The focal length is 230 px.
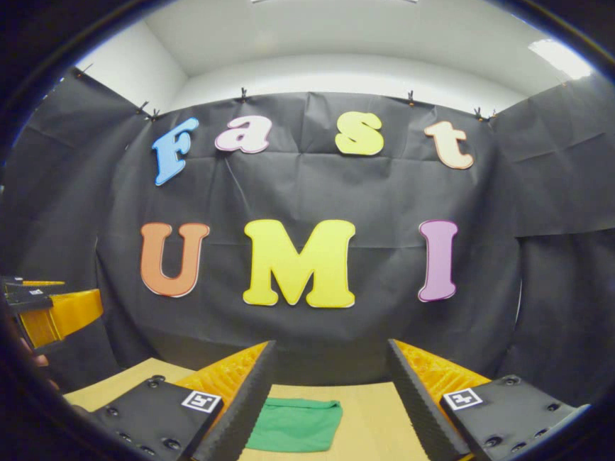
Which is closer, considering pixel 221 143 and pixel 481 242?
pixel 481 242

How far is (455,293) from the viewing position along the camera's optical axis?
62.1cm

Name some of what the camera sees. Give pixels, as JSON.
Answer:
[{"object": "shirt", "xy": [295, 425]}]

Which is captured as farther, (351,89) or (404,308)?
(351,89)

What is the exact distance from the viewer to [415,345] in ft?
1.976

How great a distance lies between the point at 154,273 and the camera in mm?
670

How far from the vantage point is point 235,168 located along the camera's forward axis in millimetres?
761

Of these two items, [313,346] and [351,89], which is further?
[351,89]

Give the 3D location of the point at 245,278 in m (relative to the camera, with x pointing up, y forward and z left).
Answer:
(-0.165, 0.675, 0.196)

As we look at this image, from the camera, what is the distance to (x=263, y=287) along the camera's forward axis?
662 millimetres

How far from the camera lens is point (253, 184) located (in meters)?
0.745

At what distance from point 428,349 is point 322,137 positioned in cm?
94.7

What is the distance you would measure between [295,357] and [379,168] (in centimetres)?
77.6

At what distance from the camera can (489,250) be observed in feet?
2.111

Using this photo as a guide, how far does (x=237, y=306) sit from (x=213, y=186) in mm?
474

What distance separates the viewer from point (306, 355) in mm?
610

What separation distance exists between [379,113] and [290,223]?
2.164 ft

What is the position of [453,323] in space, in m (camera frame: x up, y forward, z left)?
(-0.358, 0.601, -0.500)
